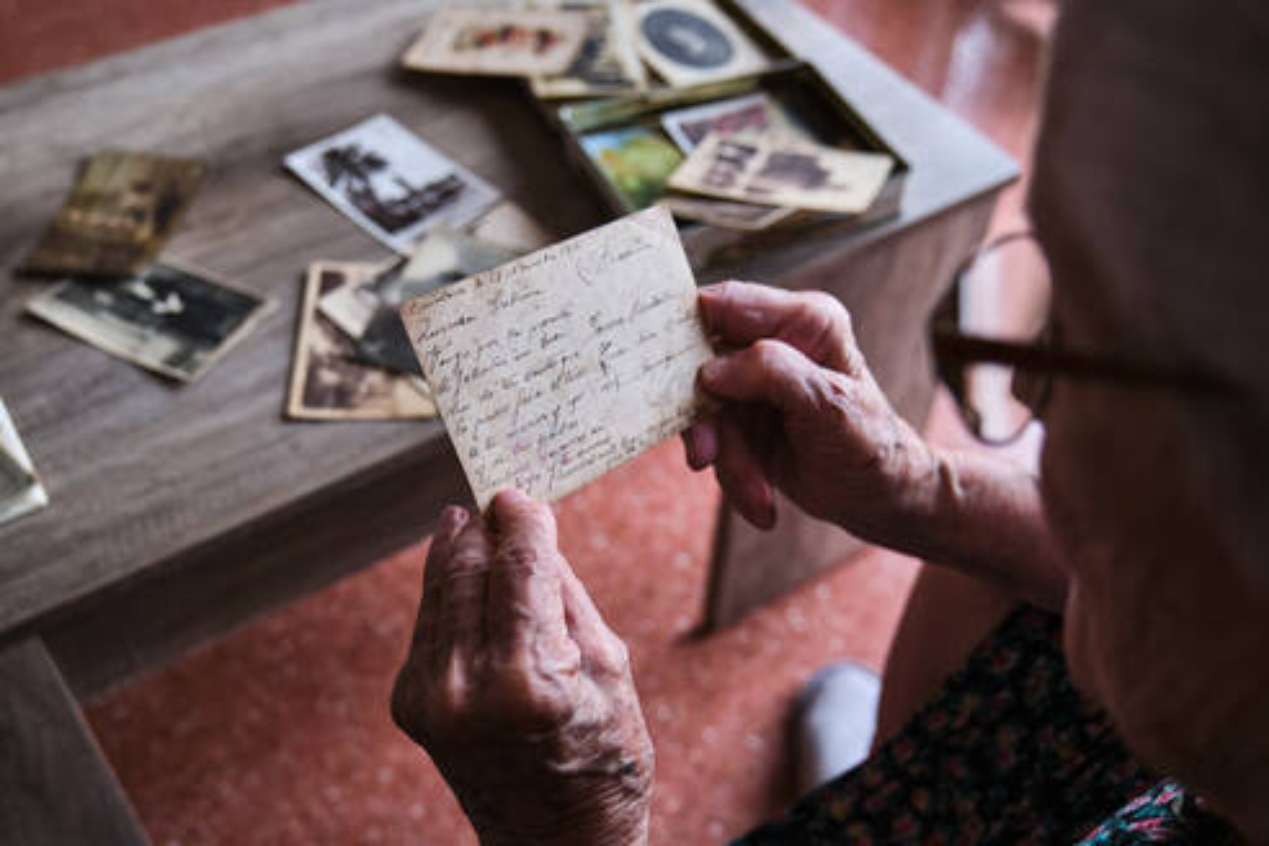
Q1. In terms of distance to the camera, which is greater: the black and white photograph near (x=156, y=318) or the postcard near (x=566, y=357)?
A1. black and white photograph

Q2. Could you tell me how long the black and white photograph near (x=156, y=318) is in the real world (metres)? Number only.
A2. 0.134

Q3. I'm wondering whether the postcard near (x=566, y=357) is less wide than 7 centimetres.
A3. No.

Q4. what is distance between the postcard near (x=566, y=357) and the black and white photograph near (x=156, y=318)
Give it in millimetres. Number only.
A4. 298

